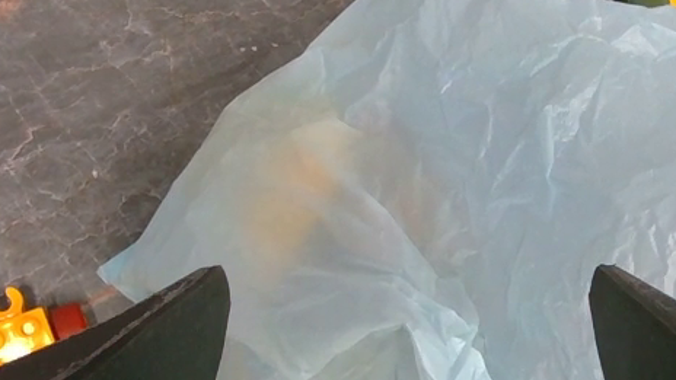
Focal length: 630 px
What lateral correction lines the TCP up with the plastic bag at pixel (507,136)?
Answer: 0.042 m to the right
How far in the gripper's pointing direction does the plastic bag lie beyond the fingertips?
Answer: Approximately 0.117 m
